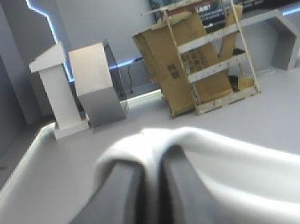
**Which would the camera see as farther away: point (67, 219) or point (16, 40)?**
point (16, 40)

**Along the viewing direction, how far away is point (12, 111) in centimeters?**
607

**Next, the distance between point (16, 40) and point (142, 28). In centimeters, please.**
191

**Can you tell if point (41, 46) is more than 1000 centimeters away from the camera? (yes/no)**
No.

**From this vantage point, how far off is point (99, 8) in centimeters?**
591

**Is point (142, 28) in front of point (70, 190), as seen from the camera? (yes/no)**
No.

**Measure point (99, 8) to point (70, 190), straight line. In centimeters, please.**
307

